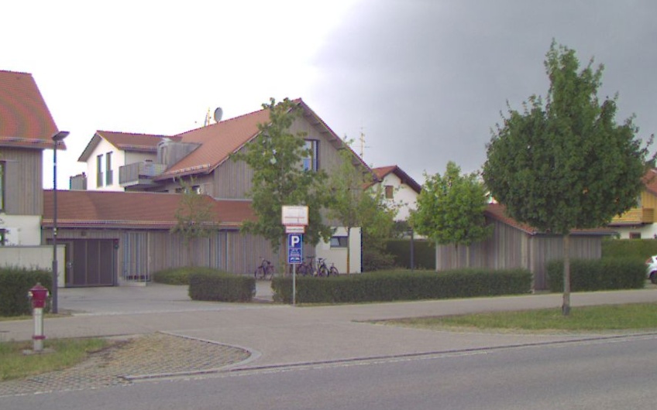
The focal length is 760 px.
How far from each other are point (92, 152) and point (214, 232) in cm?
2032

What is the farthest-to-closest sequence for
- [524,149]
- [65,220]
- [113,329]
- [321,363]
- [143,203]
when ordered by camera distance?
[143,203], [65,220], [524,149], [113,329], [321,363]

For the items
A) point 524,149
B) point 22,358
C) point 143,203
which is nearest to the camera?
point 22,358

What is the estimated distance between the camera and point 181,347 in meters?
11.6

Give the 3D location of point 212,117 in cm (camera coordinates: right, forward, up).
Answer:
(-826, 5354, 593)

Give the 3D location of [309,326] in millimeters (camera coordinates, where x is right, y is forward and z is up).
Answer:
(-400, 15022, -2296)

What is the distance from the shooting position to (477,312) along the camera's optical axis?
723 inches

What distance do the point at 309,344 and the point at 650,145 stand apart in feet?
36.6

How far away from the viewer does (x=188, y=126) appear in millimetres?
56144

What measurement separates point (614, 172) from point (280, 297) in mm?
9209

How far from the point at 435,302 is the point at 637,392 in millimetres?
13435

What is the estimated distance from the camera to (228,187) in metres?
43.2

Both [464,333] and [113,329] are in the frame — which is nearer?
[464,333]

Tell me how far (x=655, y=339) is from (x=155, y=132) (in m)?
46.5

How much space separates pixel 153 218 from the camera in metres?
36.1

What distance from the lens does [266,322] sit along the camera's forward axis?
51.7 ft

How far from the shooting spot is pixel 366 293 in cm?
2373

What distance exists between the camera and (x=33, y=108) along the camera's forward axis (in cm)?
3454

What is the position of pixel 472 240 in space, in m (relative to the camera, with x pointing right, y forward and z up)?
(5.81, 32.58, -1.44)

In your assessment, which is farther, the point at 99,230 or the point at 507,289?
the point at 99,230

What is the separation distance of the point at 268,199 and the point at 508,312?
7.44 metres

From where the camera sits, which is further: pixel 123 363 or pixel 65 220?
pixel 65 220

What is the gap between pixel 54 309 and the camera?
55.8 ft
